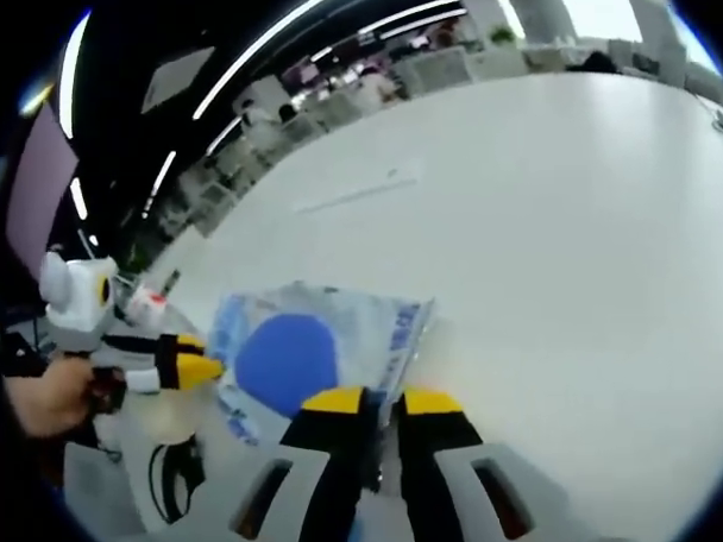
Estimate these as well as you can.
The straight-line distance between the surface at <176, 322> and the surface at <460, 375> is 35.0 cm.
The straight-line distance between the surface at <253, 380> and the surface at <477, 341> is 15.7 cm.
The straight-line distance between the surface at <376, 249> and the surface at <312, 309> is 7.7 cm.
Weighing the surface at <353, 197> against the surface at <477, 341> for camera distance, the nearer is the surface at <477, 341>.
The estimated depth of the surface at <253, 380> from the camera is 16.6 cm.
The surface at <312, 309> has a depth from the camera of 18.1 cm.
